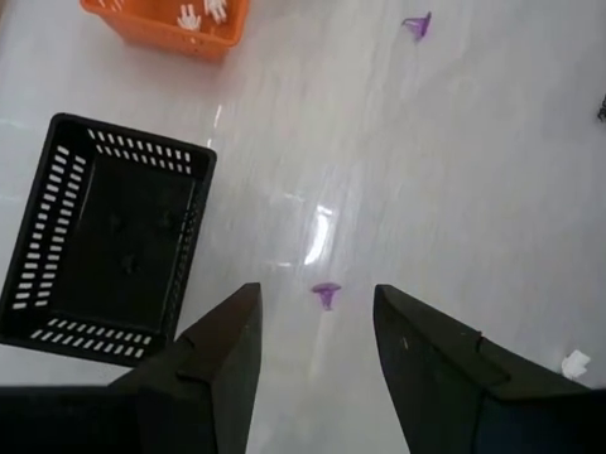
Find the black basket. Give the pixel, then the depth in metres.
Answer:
(115, 240), 0.312 metres

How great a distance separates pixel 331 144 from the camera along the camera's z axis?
35.7cm

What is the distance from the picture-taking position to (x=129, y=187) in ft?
1.04

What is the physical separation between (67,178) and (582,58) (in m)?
0.48

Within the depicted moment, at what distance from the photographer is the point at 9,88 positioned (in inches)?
12.22

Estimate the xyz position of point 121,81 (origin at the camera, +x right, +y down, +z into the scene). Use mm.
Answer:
(-149, -119, 327)

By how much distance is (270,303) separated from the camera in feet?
1.10

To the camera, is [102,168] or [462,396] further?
[102,168]

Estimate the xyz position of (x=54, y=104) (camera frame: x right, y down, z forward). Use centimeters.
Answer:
(-19.9, -9.9, 31.6)

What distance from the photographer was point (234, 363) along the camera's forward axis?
6.9 cm

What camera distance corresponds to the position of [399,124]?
370 millimetres

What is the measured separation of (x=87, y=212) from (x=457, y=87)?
339 mm

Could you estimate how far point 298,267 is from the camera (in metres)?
0.34

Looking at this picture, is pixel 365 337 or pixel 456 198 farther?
pixel 456 198

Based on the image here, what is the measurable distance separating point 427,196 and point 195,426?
0.35 meters

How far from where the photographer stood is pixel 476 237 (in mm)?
375

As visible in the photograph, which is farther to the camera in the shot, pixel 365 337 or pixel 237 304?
pixel 365 337

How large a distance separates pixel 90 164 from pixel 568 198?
1.395 feet
